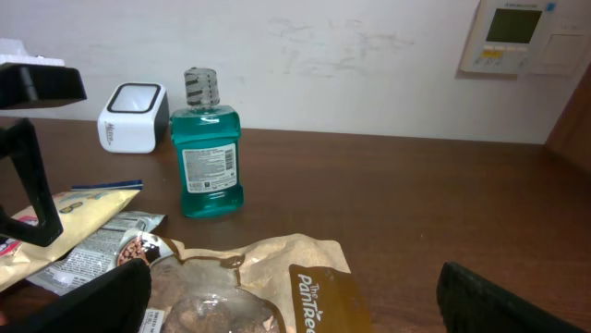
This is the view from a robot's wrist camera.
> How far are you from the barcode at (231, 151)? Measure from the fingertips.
roughly 265mm
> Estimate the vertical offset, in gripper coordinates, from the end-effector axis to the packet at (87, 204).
87mm down
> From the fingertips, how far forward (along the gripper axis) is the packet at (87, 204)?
roughly 179mm
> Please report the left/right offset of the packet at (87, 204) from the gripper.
205mm left
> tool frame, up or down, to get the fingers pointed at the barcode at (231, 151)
down
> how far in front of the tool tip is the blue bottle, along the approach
roughly 233mm
